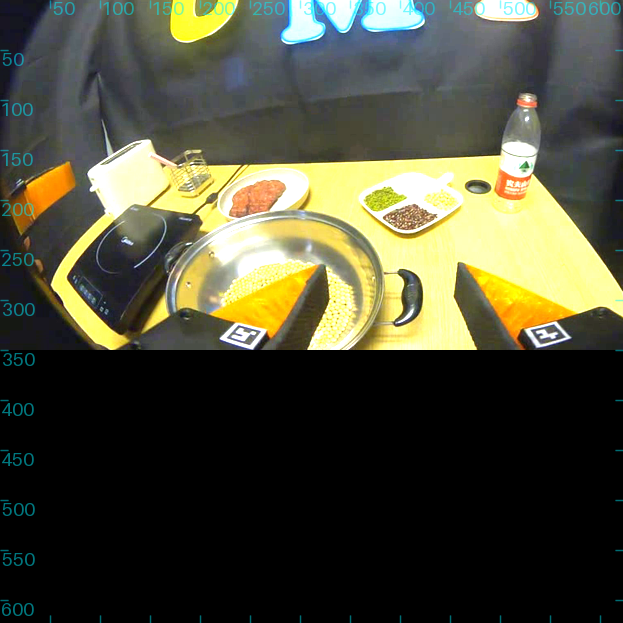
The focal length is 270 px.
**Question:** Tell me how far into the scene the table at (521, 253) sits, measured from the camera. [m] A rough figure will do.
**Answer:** About 0.27 meters

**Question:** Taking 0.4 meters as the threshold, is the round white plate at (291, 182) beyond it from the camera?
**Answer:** Yes

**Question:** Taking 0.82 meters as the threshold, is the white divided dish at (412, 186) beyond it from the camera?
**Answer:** No

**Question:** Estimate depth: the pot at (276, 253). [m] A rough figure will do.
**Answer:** About 0.38 meters

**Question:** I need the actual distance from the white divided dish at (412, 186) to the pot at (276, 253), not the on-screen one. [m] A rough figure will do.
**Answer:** About 0.29 meters

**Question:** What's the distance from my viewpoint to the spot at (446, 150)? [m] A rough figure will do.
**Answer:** About 0.59 meters

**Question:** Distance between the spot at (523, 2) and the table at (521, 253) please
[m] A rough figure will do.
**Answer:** About 0.63 meters

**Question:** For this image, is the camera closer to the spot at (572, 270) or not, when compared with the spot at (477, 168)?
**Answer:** Yes

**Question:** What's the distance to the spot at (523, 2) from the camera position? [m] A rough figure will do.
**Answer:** About 0.33 meters

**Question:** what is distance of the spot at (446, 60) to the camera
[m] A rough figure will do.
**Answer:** About 0.48 meters

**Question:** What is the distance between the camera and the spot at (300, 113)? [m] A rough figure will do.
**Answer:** About 0.67 meters

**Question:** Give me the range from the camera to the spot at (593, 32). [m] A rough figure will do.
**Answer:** About 0.25 meters

